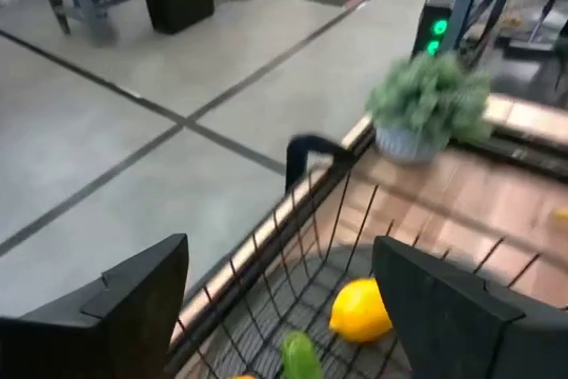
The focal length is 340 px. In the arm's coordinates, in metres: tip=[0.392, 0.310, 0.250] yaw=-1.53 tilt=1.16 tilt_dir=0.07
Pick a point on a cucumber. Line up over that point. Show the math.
Cucumber: at (295, 343)
Going straight down, the gripper lands: below the image
Offset right in the image ≈ 0.007 m
Offset up in the image ≈ 0.057 m
Image right, in the arm's axes = (cos(yaw), sin(yaw)) = (cos(-1.53), sin(-1.53)) = (0.041, -0.999)
Image up, in the arm's axes = (-sin(yaw), cos(yaw)) = (0.999, 0.041)
Move = offset right × image right + offset up × image up = 0.007 × (0.041, -0.999) + 0.057 × (0.999, 0.041) = (0.057, -0.005) m
Target = tip + move = (0.392, 0.310) + (0.057, -0.005) = (0.449, 0.305) m
Distance to move = √(0.057² + (-0.005)²) = 0.057 m
Lined up before moving (within 0.02 m)? 0.057 ≥ 0.02, so no
